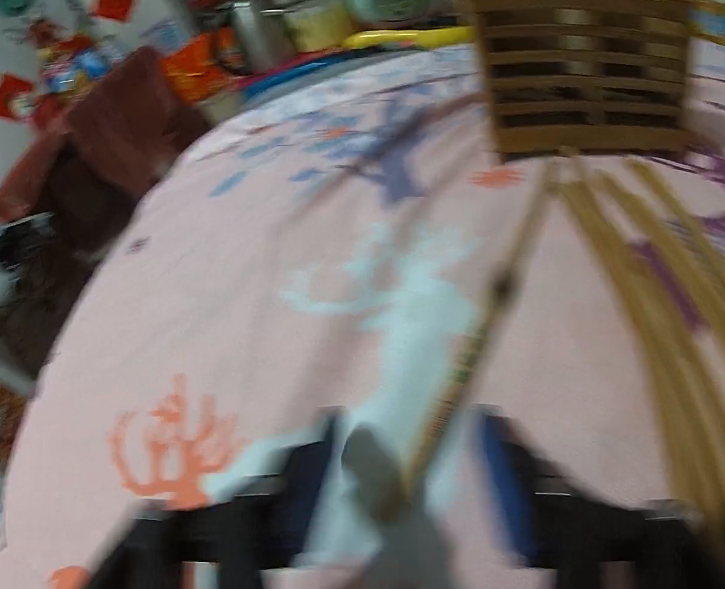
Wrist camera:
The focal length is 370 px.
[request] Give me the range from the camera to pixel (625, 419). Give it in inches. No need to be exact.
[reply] Roughly 4 in.
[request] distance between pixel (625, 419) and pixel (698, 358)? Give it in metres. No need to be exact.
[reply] Roughly 0.04 m.
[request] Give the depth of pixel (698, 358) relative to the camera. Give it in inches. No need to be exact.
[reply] Roughly 4 in.
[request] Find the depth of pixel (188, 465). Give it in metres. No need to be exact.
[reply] Roughly 0.14 m.
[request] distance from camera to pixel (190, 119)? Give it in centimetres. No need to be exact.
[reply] Roughly 176 cm.
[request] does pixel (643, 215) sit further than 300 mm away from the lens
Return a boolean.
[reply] False
